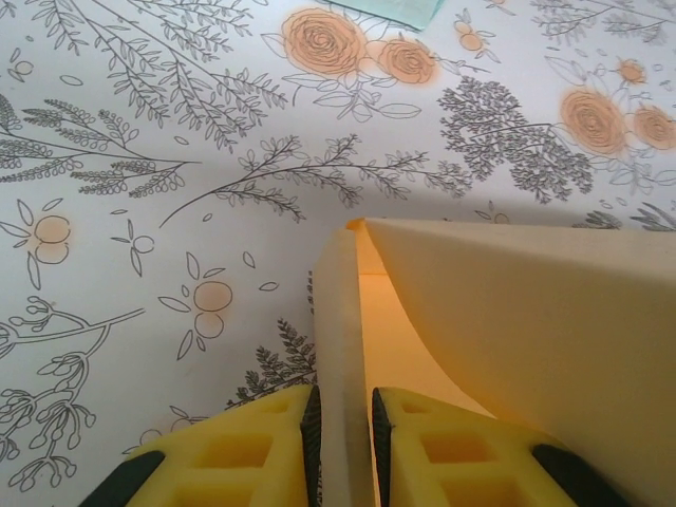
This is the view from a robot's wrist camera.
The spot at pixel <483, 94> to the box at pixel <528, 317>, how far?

Roughly 169 mm in a straight line.

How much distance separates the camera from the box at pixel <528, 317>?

Maybe 68 mm.

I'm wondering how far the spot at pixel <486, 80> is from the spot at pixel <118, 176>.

Roughly 177 mm.

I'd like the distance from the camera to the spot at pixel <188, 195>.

153 mm or so.

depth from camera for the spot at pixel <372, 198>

Somewhere near 171 mm.

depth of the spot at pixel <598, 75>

231 mm or so.

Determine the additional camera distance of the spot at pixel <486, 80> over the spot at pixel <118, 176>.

By about 59 mm.

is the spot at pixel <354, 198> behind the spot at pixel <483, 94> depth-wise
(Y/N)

N

